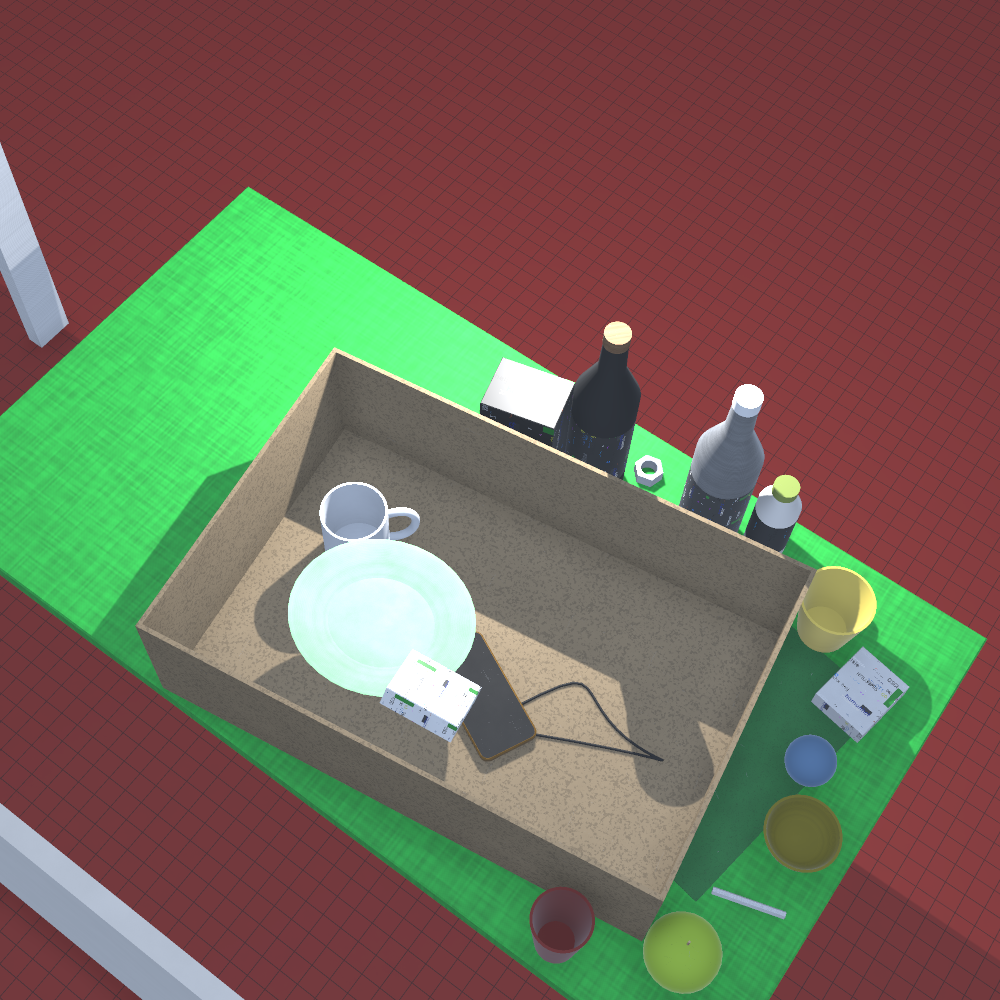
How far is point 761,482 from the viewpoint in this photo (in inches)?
103.85

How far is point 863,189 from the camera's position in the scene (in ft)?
9.807

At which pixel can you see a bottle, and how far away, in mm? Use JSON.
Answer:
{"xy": [605, 406], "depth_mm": 1605}

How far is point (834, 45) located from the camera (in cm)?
319.0

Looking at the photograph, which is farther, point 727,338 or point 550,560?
point 727,338

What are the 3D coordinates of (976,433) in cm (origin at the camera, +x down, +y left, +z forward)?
(-12.4, -89.0, 270.6)

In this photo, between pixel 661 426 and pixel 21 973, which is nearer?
pixel 21 973

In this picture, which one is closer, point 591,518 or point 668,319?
point 591,518

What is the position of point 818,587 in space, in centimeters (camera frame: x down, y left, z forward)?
(10.2, -37.0, 168.2)

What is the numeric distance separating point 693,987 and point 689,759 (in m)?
0.259

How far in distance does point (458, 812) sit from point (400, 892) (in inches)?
33.33

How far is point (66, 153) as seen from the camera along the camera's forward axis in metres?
2.963

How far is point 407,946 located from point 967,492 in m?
1.287

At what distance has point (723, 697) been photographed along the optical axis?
1656mm

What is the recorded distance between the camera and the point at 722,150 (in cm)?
302.8

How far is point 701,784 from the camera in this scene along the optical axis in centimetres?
160.5

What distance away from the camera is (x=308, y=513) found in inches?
69.08

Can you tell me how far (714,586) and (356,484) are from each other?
0.431m
